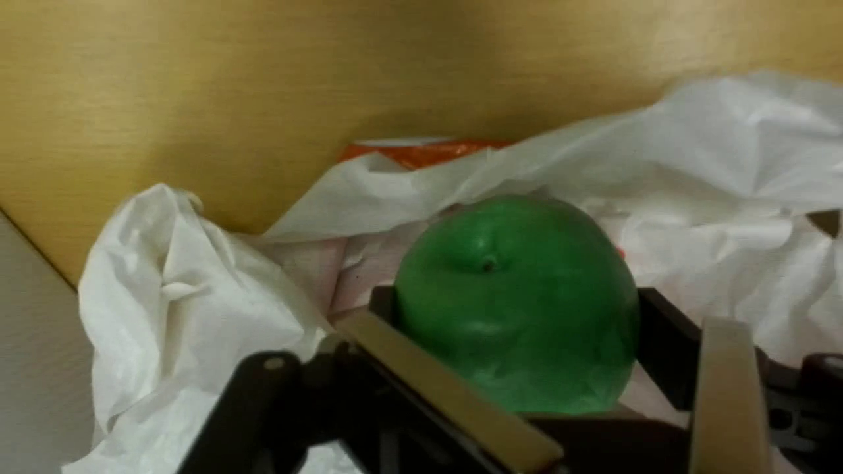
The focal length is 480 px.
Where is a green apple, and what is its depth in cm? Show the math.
Pixel: (514, 263)
Edges: (431, 225), (629, 376)
Apparent size = √((629 - 431)² + (376 - 225)²) = 249 px
True size ≈ 7.4 cm
Distance from the camera = focal length · true size / apparent size = 480 · 7.4 / 249 = 14.3 cm
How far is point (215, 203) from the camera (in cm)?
28.9
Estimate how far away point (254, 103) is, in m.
0.266
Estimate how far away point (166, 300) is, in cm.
21.4
